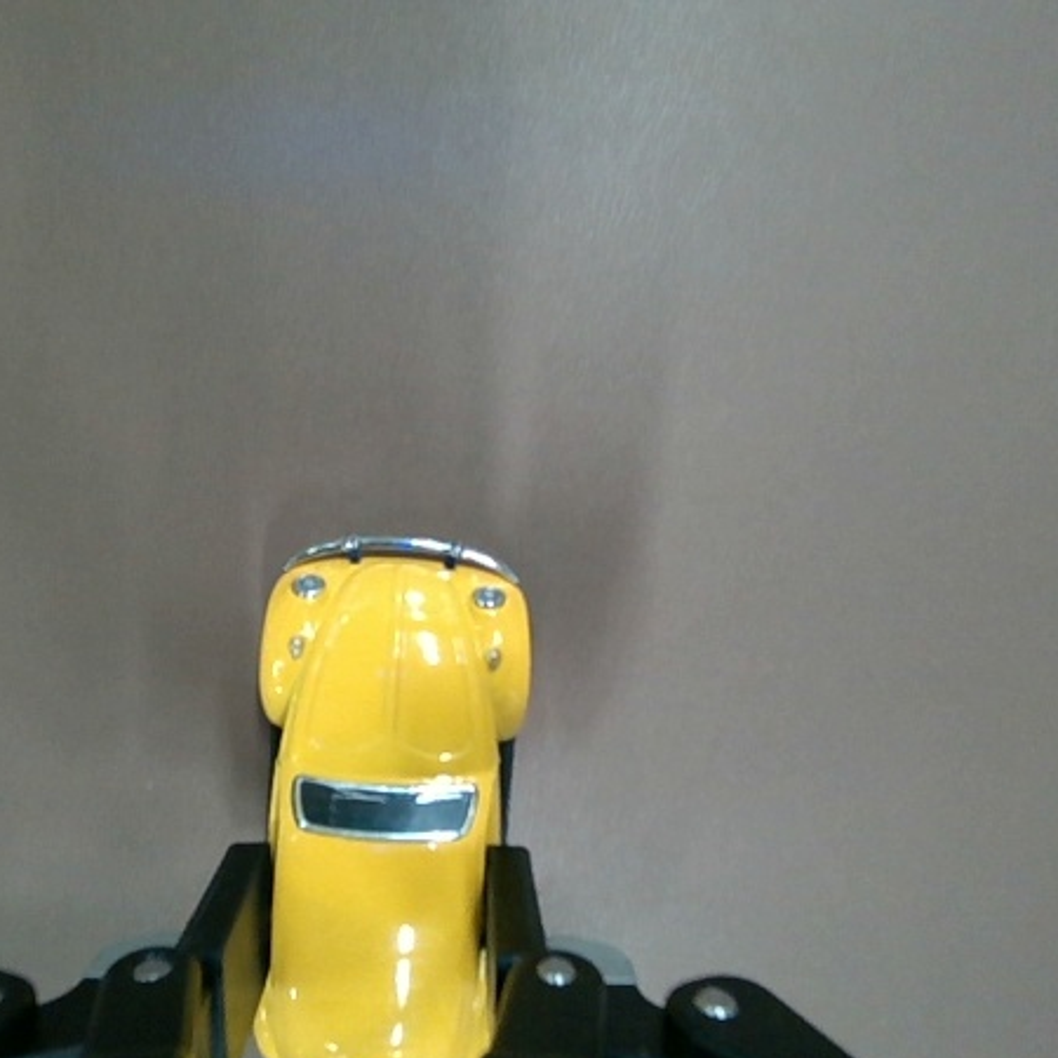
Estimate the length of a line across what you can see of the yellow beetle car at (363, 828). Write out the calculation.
Actual size: about 3.8 cm
Edge pixels: (269, 823), (499, 837)
Size in the image = sqrt((499 - 269)^2 + (837 - 823)^2) = 230 px
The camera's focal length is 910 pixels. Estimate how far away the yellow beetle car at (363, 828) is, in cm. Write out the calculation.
Distance from the camera = focal length * actual size / size in the image = 910 * 3.8 / 230 = 15.0 cm
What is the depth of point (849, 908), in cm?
18.2
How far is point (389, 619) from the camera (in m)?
0.15
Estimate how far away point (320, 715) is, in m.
0.15
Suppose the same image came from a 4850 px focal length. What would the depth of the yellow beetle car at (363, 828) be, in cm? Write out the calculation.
Distance from the camera = focal length * actual size / size in the image = 4850 * 3.8 / 230 = 80.1 cm
